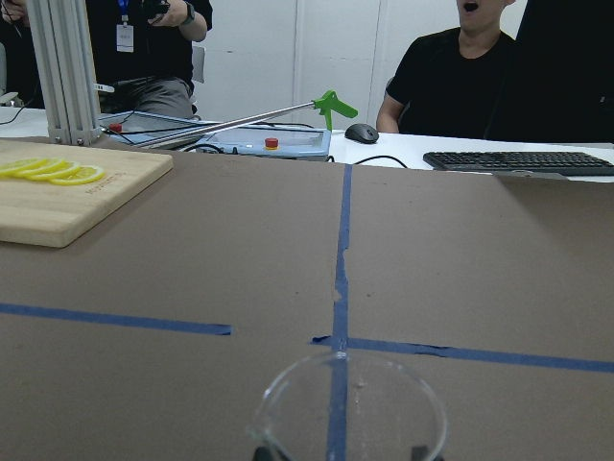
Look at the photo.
> What distance is the surface at 218,202 from the camera at? (in cm)
49.4
> How much farther into the scene does the surface at 217,134 lie than the surface at 264,443? (in cm)
85.2
> Distance of the surface at 99,273 from the lens? (in cm)
34.9
